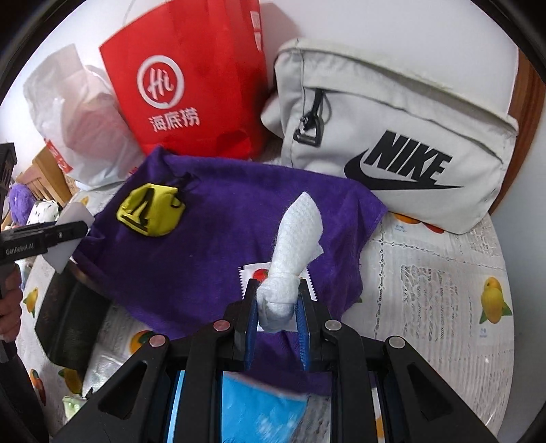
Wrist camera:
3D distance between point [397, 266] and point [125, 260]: 0.318 m.
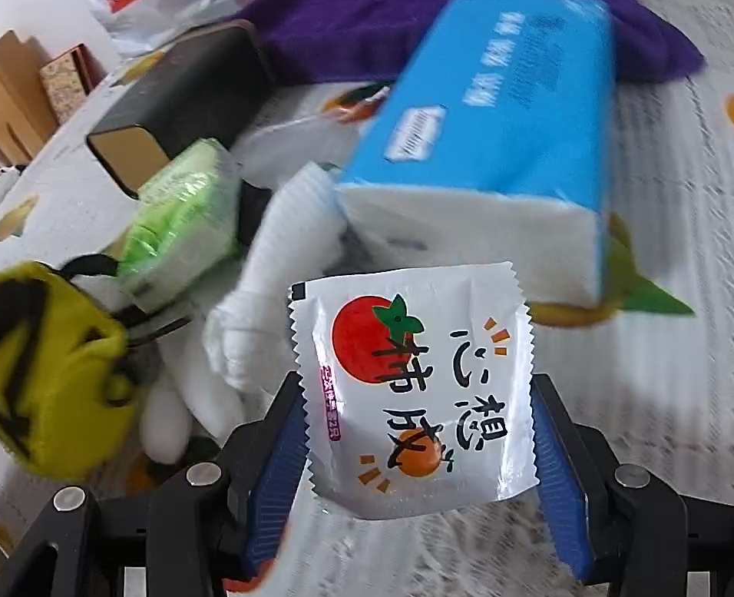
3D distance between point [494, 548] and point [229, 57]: 0.306 m.
